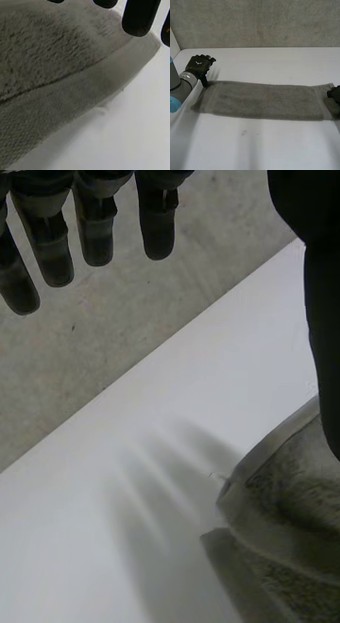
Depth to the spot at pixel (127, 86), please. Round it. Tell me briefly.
Maybe 25 cm.
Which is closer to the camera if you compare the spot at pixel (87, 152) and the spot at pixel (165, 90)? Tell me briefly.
It's the spot at pixel (87, 152).
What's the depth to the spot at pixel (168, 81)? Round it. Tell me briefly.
Maybe 30 cm.
